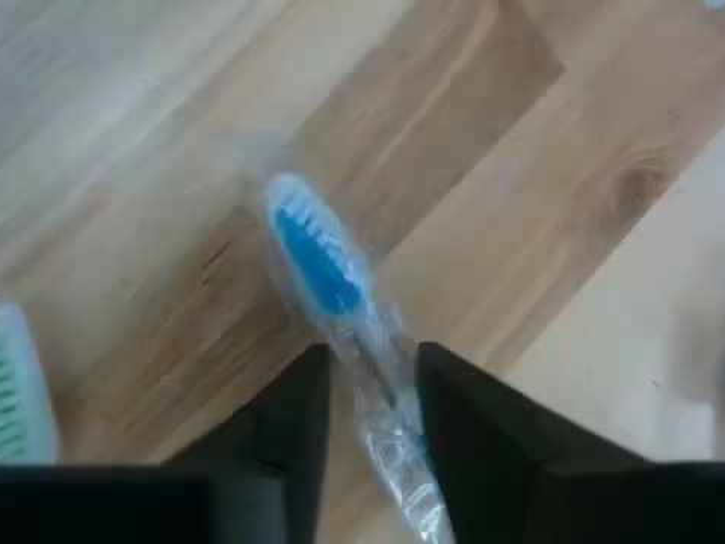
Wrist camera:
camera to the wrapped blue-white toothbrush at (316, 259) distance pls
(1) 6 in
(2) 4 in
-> (2)
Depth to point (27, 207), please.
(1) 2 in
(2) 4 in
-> (2)
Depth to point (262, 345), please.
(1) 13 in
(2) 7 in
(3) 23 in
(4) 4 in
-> (4)
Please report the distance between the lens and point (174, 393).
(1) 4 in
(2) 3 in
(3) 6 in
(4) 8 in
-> (1)
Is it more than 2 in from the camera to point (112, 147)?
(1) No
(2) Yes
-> (2)
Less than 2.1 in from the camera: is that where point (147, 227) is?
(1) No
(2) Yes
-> (1)
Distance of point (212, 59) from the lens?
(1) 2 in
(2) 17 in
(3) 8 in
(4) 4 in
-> (4)
